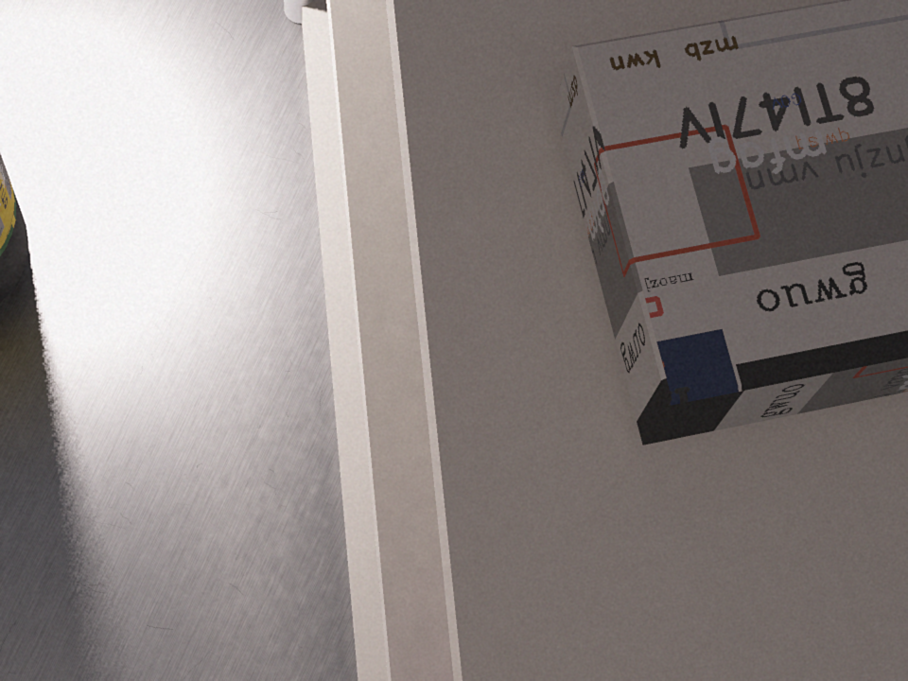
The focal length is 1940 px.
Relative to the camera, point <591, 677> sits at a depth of 354 millimetres.
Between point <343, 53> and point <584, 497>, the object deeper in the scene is point <343, 53>.
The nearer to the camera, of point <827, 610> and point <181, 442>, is point <827, 610>.
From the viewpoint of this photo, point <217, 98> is 896 millimetres away.
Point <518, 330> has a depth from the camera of 374 millimetres.
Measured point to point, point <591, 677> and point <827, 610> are 46 millimetres apart.
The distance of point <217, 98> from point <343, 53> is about 268 millimetres.
